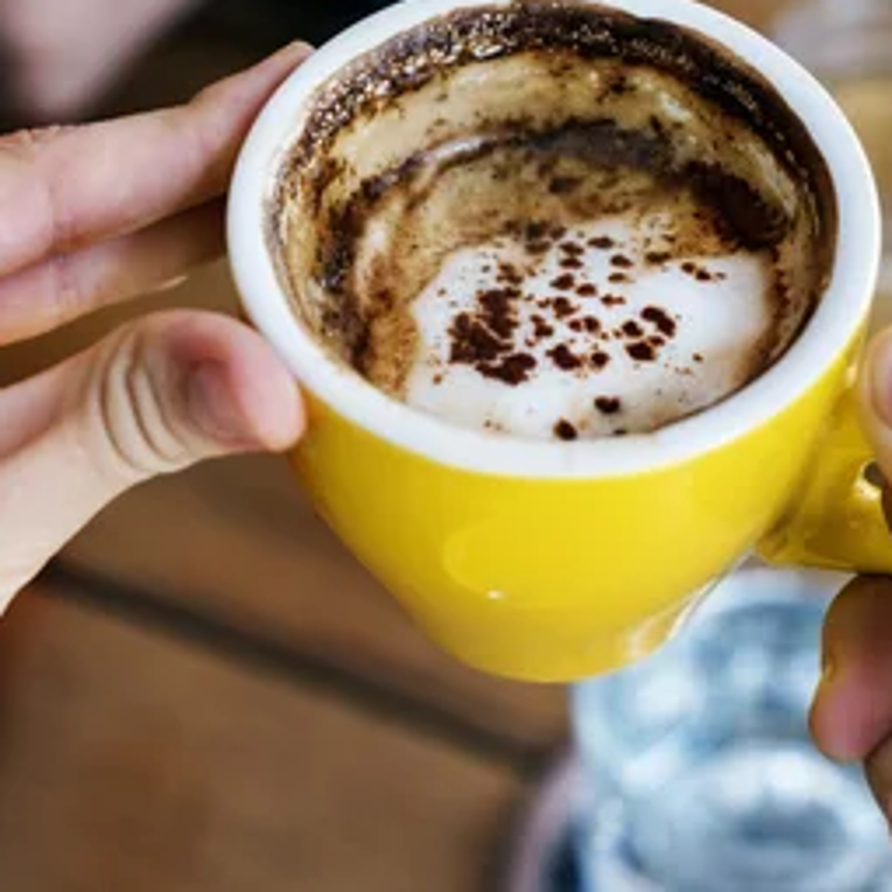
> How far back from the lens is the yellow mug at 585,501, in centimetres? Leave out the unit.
40.4
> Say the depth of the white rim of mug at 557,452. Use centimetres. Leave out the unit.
40.2
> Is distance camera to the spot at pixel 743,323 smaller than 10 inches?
No.
